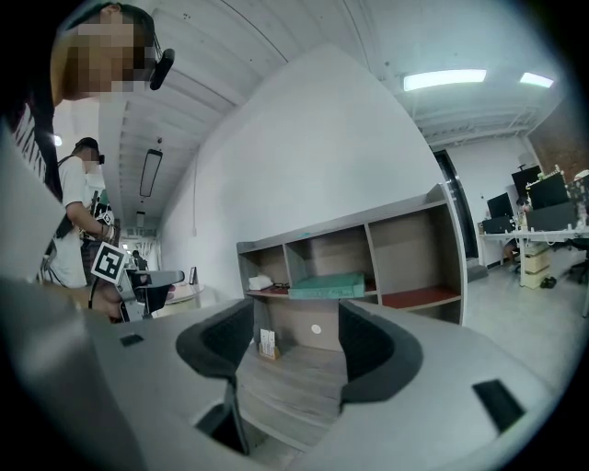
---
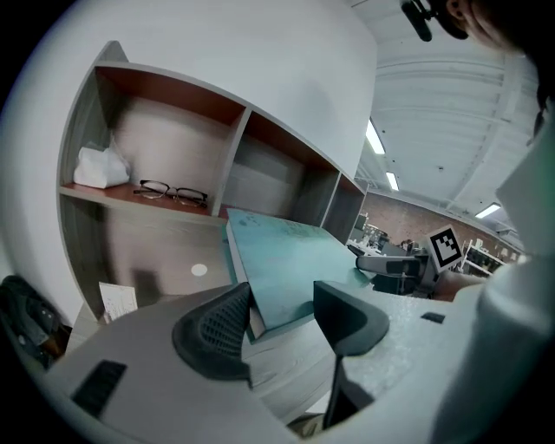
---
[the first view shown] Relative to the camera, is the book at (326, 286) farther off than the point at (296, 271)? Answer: no
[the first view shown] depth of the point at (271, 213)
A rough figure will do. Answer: ~30 inches
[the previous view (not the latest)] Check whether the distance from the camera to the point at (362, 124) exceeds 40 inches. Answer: no
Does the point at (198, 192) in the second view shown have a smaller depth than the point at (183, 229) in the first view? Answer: yes
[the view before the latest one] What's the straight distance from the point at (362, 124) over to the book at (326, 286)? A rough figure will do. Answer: ~28 inches
